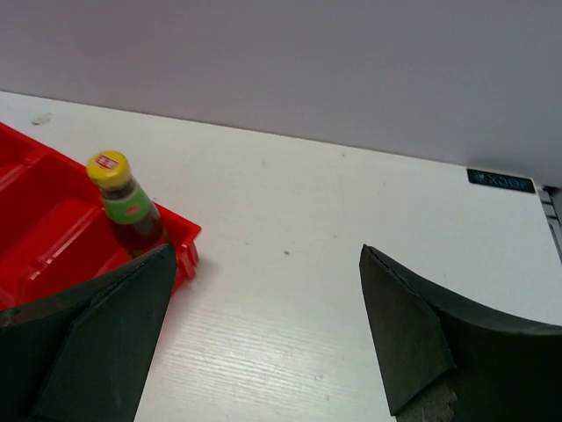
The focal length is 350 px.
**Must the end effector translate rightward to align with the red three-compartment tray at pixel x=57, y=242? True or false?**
False

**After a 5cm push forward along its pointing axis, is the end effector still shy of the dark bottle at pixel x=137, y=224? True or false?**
True

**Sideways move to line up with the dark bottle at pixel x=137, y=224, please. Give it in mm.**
136mm to the left, more or less.

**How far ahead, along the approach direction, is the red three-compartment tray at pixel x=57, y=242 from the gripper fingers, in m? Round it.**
Looks like 0.13m.

